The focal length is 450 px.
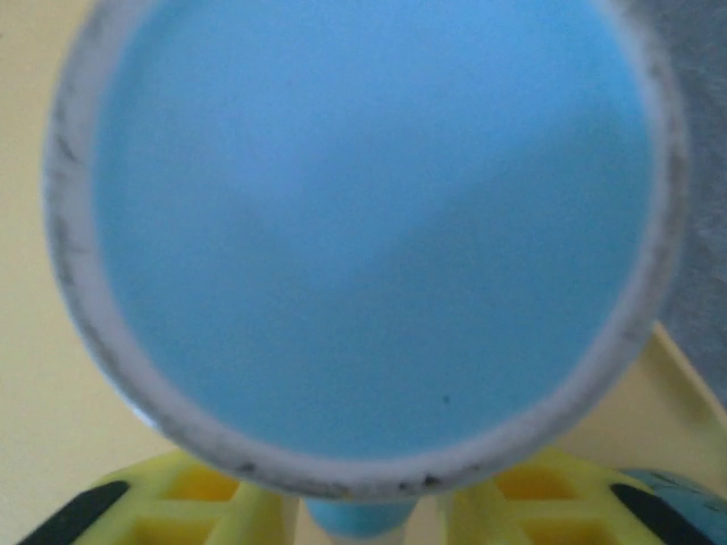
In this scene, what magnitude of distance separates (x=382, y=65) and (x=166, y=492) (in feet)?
0.210

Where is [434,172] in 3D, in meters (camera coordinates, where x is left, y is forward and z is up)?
(-0.007, 0.050, 0.011)

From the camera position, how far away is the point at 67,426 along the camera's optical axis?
0.146 metres

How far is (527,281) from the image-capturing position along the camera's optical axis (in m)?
0.049

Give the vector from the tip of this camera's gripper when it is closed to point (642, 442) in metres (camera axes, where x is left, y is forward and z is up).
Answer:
(-0.087, 0.047, -0.020)

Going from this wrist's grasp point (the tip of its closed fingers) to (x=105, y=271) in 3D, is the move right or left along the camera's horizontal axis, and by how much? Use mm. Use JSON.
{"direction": "left", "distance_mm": 30}

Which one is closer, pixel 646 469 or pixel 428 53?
pixel 428 53

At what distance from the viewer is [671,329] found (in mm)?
142

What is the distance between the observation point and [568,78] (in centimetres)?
5.0

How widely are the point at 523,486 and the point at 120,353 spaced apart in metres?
0.062

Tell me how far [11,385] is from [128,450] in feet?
0.147

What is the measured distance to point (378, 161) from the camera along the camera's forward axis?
5.0cm

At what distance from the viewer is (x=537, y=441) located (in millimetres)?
47

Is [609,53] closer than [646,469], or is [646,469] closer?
[609,53]

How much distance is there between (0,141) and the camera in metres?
0.145

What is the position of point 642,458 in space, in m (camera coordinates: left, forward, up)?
(-0.088, 0.141, -0.061)

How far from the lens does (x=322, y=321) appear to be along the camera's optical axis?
4.9cm

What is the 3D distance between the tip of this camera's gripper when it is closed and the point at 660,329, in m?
0.101

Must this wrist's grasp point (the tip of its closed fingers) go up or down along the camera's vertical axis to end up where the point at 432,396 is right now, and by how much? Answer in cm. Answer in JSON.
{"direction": "up", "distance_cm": 2.1}

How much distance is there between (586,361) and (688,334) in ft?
0.407

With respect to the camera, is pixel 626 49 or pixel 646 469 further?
pixel 646 469

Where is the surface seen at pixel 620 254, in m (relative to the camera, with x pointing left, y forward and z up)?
(-0.028, 0.049, 0.002)

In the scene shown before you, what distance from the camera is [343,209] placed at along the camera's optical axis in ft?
0.163

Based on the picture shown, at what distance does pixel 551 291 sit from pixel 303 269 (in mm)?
28
